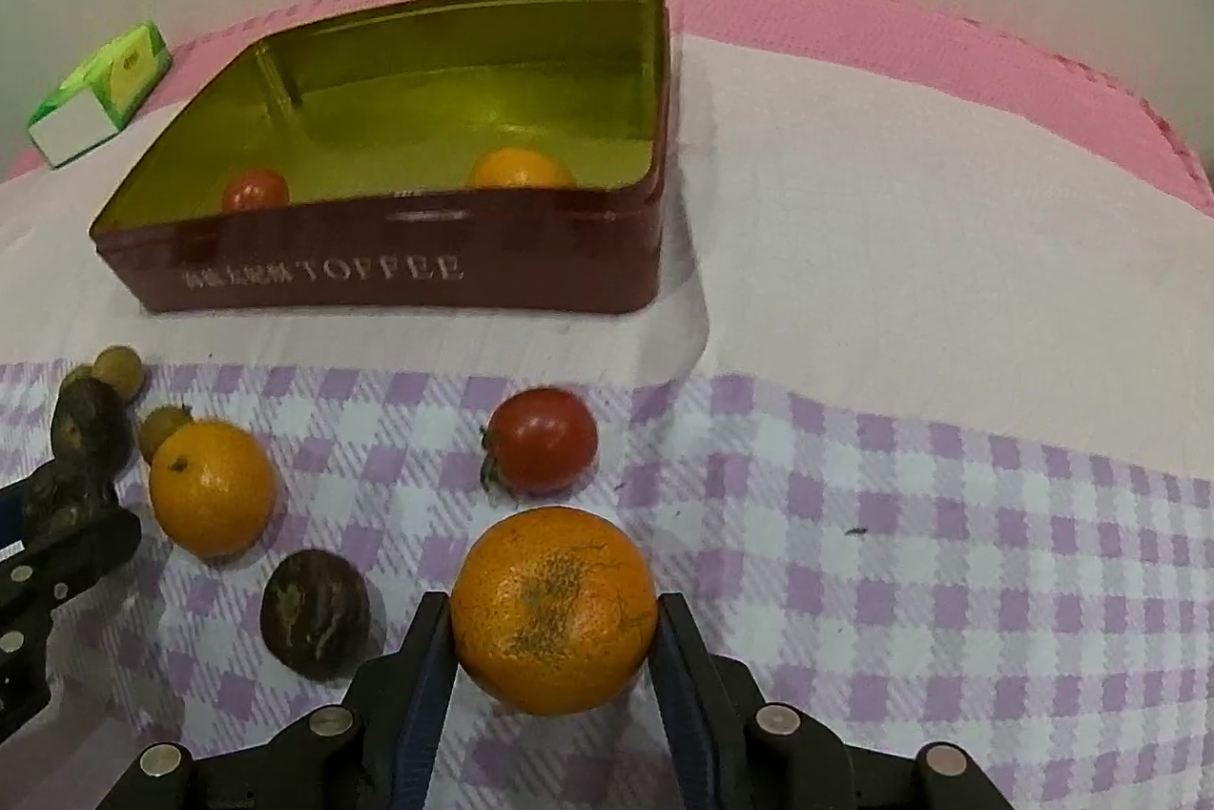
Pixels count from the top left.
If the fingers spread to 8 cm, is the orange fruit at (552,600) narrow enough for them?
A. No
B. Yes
B. Yes
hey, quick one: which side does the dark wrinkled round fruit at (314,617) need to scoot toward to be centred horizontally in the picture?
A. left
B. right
B. right
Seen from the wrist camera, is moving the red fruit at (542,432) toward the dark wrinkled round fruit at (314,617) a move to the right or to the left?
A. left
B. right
A. left
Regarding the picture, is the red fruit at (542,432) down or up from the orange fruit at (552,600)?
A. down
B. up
B. up
